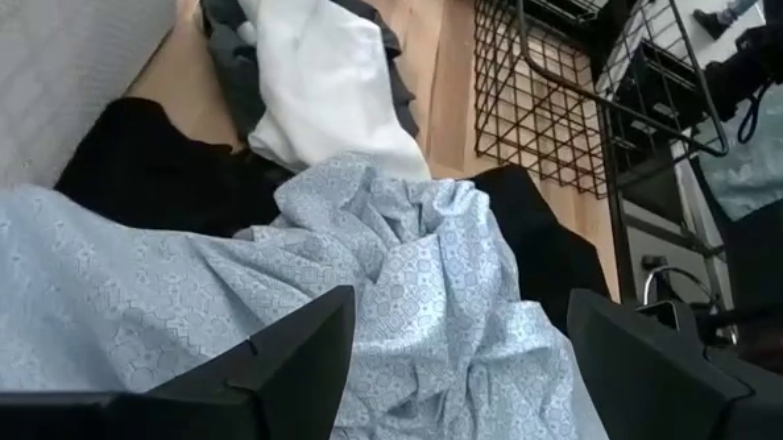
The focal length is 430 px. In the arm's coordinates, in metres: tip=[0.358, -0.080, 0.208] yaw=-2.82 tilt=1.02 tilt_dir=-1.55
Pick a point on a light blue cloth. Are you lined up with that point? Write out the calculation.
Light blue cloth: at (133, 302)
Spot straight below the gripper: (334, 412)
Gap right in the image ≈ -0.095 m
Gap up in the image ≈ 0.035 m
Image right, in the arm's axes = (cos(yaw), sin(yaw)) = (cos(-2.82), sin(-2.82)) = (-0.949, -0.316)
Image up, in the arm's axes = (-sin(yaw), cos(yaw)) = (0.316, -0.949)
Move = gap right × image right + gap up × image up = -0.095 × (-0.949, -0.316) + 0.035 × (0.316, -0.949) = (0.101, -0.003) m
New position = tip + move = (0.358, -0.080) + (0.101, -0.003) = (0.459, -0.083) m
Distance to move = √(0.101² + (-0.003)²) = 0.101 m
Lined up (within 0.02 m)? 0.101 ≥ 0.02, so no
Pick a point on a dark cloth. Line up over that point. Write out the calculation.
Dark cloth: at (156, 181)
Spot straight below the gripper: (334, 412)
Gap right in the image ≈ -0.121 m
Gap up in the image ≈ 0.138 m
Image right, in the arm's axes = (cos(yaw), sin(yaw)) = (cos(-2.82), sin(-2.82)) = (-0.949, -0.316)
Image up, in the arm's axes = (-sin(yaw), cos(yaw)) = (0.316, -0.949)
Move = gap right × image right + gap up × image up = -0.121 × (-0.949, -0.316) + 0.138 × (0.316, -0.949) = (0.158, -0.093) m
New position = tip + move = (0.358, -0.080) + (0.158, -0.093) = (0.516, -0.173) m
Distance to move = √(0.158² + (-0.093)²) = 0.183 m
Lined up already (within 0.02 m)? 0.183 ≥ 0.02, so no
